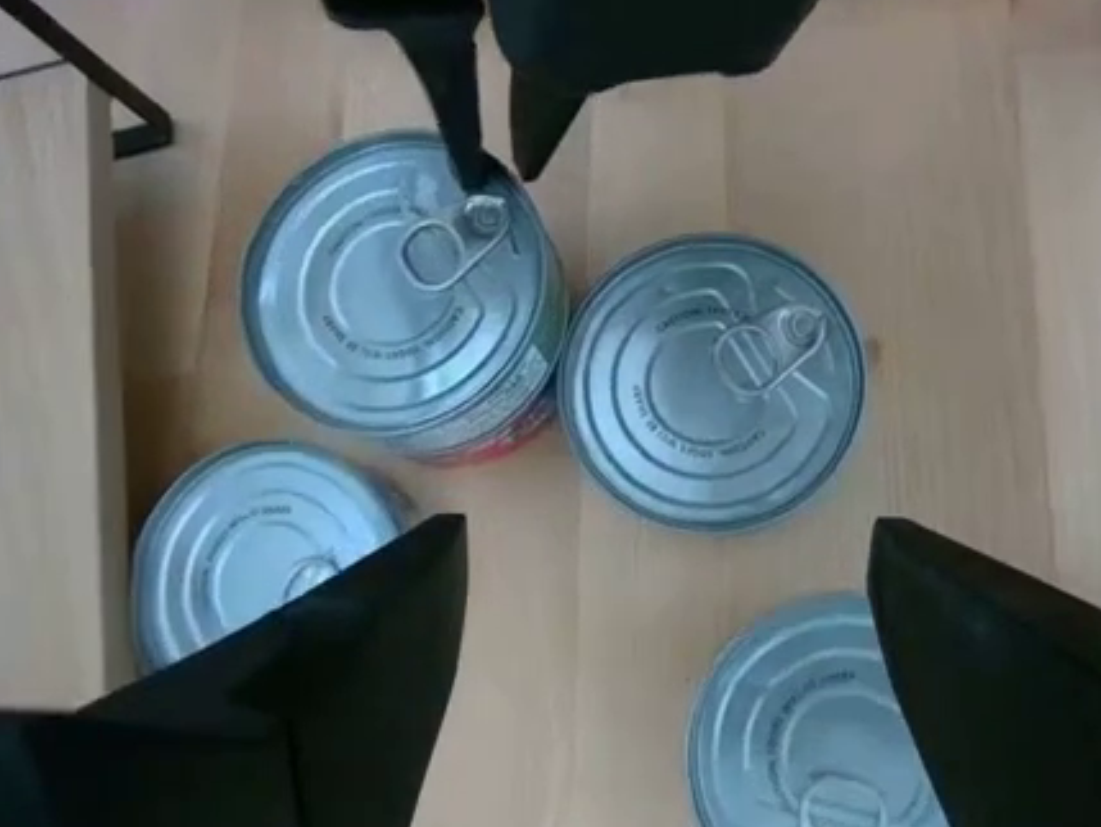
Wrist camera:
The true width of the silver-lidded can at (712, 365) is 8.5 cm.
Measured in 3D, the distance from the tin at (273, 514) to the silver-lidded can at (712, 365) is 13.8 cm.
